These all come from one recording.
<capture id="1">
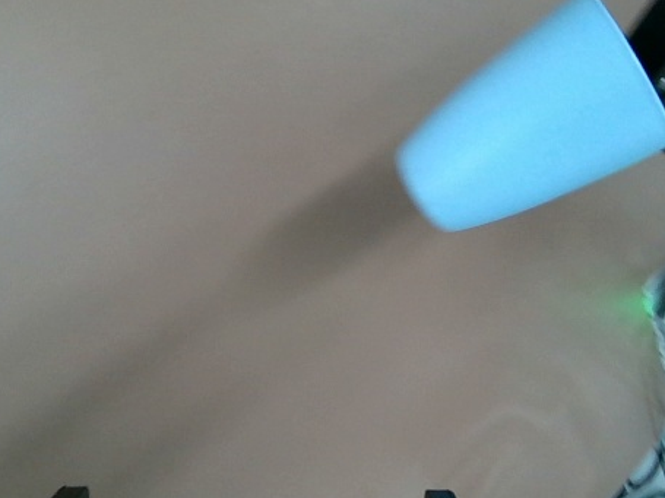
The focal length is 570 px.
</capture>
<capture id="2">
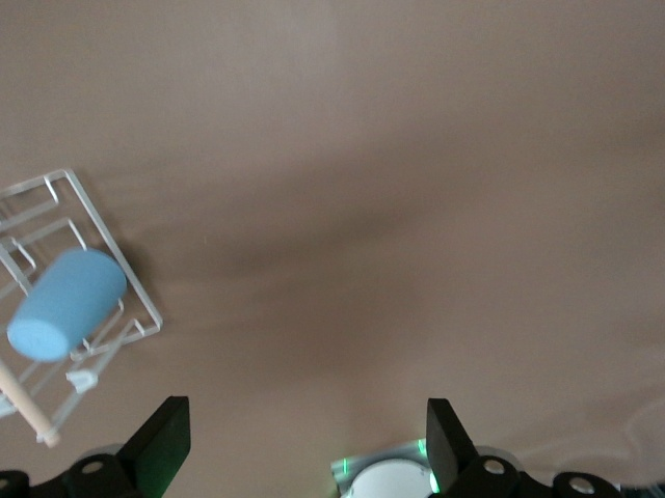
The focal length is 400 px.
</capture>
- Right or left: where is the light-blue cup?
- left
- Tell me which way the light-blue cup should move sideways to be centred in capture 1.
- left
